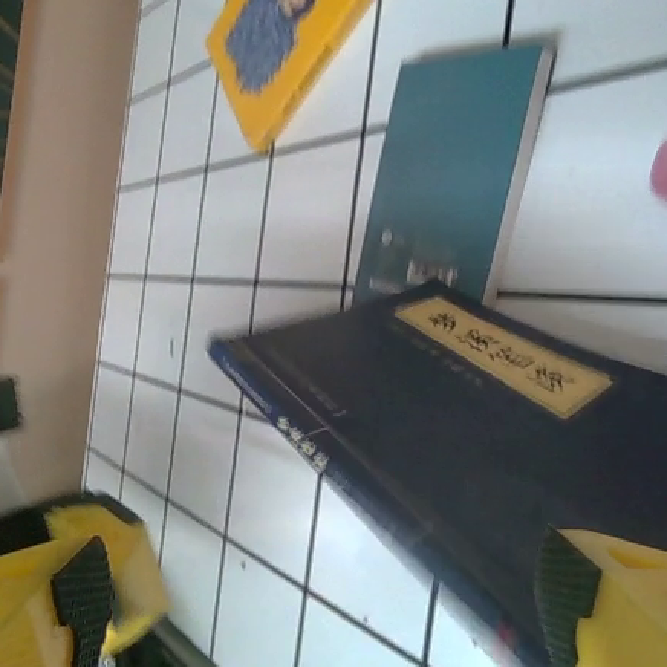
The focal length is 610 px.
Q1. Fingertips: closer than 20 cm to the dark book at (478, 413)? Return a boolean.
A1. True

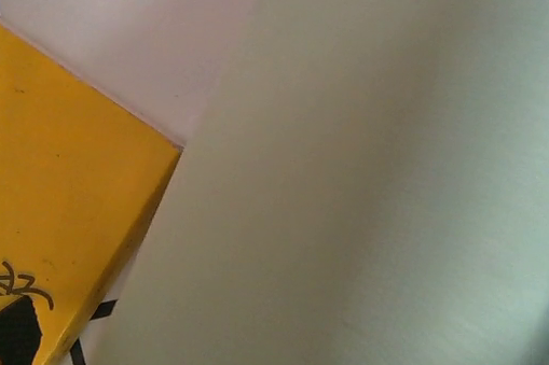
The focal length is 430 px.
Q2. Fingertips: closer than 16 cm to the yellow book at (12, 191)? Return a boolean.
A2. True

